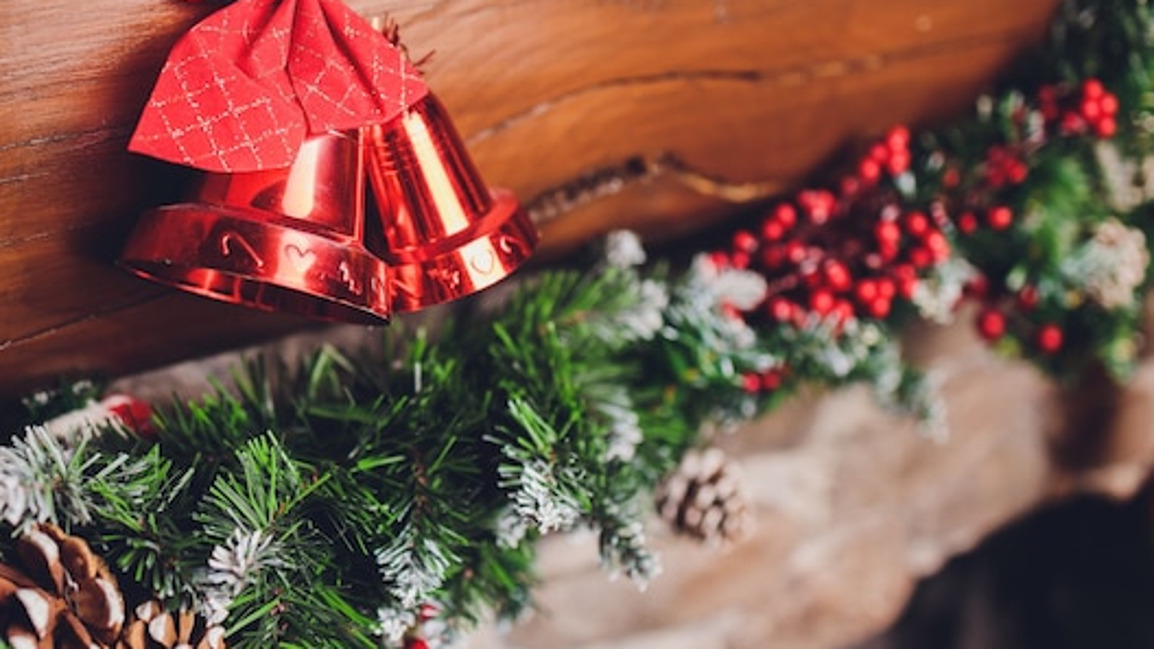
[INFO] the pair of red bells max extent: 94 mm
[INFO] the pine cone near (x=49, y=610) depth from viewpoint: 403 mm
